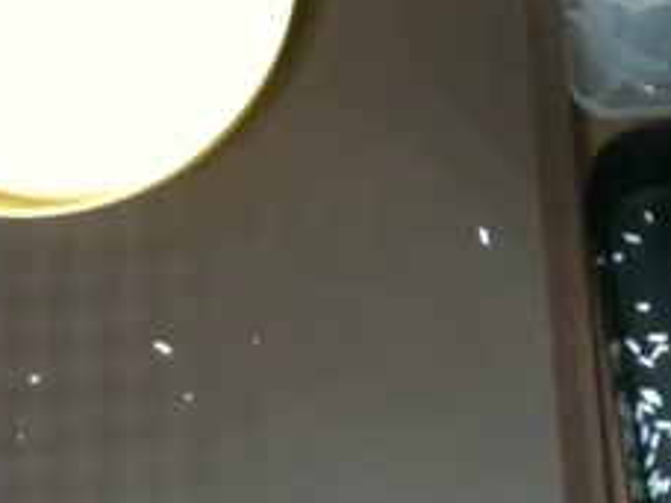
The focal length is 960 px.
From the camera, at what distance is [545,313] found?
33.7cm

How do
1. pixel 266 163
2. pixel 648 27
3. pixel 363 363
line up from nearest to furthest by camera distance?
1. pixel 648 27
2. pixel 363 363
3. pixel 266 163

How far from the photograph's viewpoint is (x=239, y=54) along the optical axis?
39.2cm

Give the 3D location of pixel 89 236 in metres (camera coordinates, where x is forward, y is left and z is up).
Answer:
(0.390, 0.088, 0.004)

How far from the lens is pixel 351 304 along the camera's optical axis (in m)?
0.357

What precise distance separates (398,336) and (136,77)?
0.147m

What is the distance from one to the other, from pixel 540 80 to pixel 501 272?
0.076 m

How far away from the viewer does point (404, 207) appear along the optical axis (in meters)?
0.362

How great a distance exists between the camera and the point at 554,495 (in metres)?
0.319

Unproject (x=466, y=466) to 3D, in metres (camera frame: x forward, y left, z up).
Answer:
(0.329, -0.046, -0.075)

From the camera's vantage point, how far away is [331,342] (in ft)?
1.164

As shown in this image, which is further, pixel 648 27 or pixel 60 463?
pixel 60 463

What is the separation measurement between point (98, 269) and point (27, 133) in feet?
0.207

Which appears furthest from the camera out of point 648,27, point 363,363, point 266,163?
point 266,163

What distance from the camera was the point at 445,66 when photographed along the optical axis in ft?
1.227

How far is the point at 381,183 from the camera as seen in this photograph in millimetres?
367

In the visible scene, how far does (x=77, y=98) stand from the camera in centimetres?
40.7

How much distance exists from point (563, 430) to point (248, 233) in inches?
5.45

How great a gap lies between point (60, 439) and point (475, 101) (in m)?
0.195

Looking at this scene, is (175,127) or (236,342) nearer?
(236,342)

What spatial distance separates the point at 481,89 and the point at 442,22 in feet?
0.107

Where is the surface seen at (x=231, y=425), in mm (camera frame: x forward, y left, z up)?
(356, 35, -62)

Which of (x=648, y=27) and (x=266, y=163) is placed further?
(x=266, y=163)
